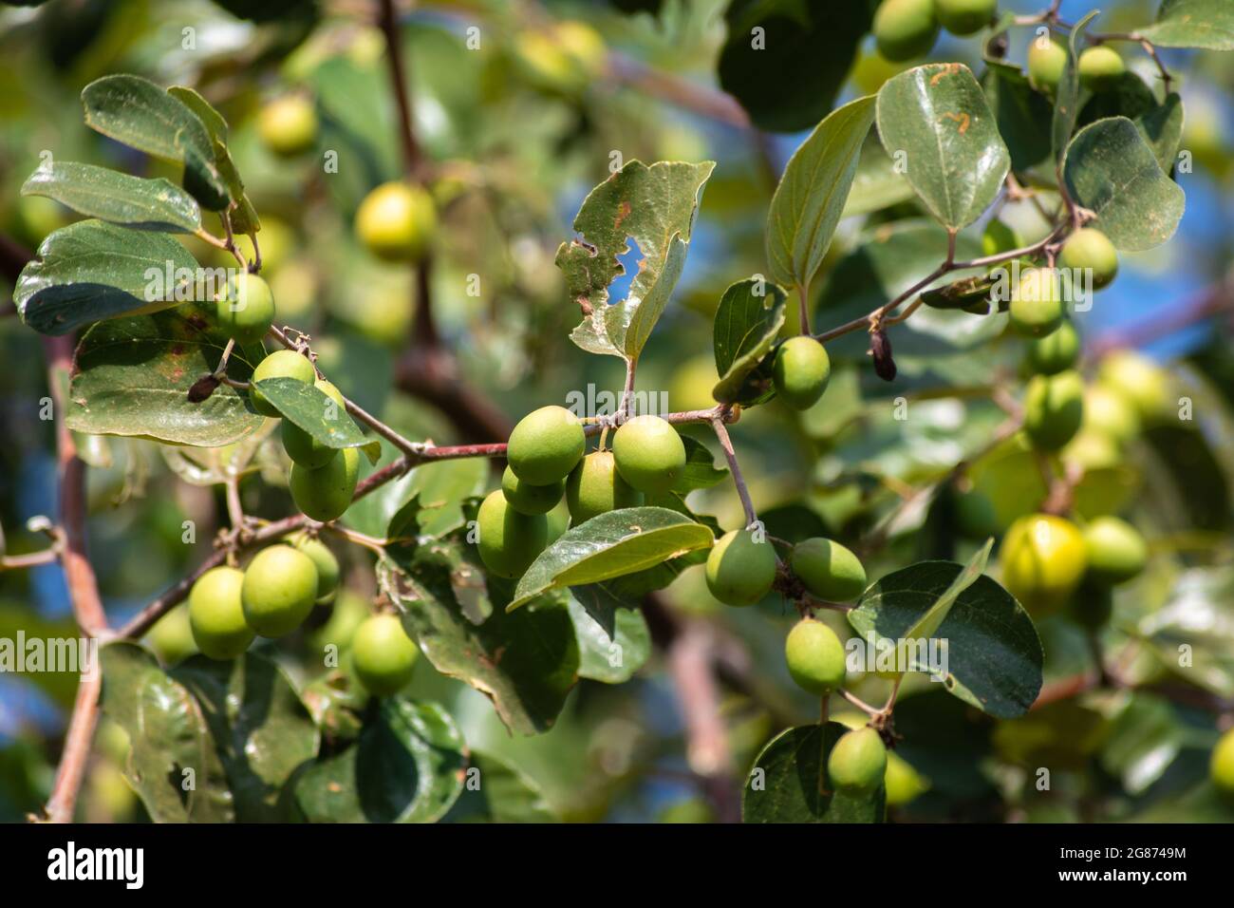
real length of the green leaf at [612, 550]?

3.9 cm

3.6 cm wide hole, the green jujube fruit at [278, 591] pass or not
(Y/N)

Y

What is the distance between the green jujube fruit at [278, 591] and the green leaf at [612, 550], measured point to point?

8.9 cm

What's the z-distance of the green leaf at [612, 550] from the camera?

36.6 cm

